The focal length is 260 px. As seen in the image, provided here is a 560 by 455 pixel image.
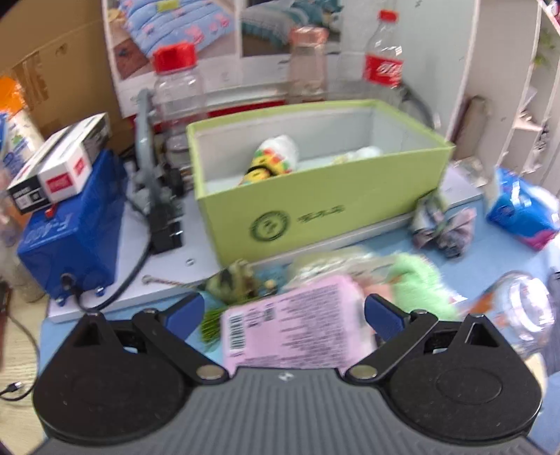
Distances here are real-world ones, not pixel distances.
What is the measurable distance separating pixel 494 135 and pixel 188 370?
31.38 inches

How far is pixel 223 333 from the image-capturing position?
183 mm

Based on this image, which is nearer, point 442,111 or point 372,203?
point 372,203

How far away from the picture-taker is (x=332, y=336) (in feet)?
0.43

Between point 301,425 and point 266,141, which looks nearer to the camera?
point 301,425

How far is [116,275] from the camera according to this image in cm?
22.7

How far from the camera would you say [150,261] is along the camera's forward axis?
242 mm

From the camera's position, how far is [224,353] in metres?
0.17

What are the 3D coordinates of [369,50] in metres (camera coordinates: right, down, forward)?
(0.122, -0.275, 0.309)

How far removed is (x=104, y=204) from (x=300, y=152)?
0.26 metres

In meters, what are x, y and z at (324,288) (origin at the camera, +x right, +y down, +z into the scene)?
(0.021, 0.032, 0.148)

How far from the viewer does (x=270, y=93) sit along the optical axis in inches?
13.85

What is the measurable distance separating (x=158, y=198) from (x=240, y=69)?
25.5 cm

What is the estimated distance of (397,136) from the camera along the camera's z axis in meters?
0.32

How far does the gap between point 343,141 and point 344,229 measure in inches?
6.72

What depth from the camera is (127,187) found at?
326 millimetres

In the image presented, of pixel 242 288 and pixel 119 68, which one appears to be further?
pixel 119 68
